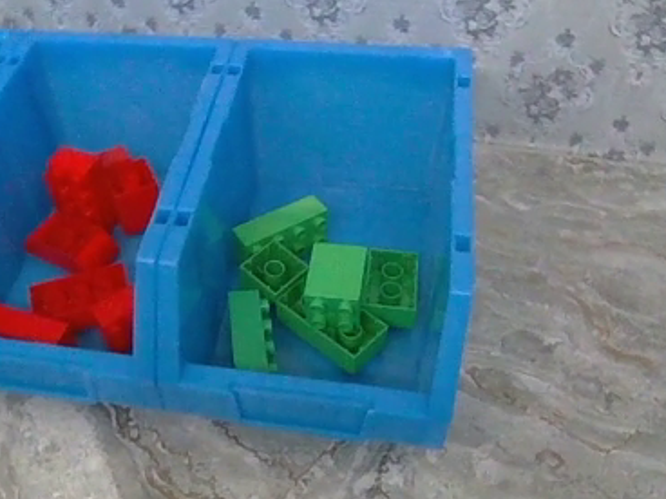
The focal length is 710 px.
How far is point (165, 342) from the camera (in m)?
0.36
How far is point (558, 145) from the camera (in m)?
0.56
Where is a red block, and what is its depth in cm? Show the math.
Position in the image: (67, 239)
Opposite edges: (37, 228), (114, 260)
Size in pixels = sqrt((114 - 37)^2 + (260 - 228)^2) = 83 px
True size: about 6.0 cm
Distance from the camera = focal length * true size / size in pixels = 710 * 6.0 / 83 = 51.3 cm
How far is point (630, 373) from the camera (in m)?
0.42
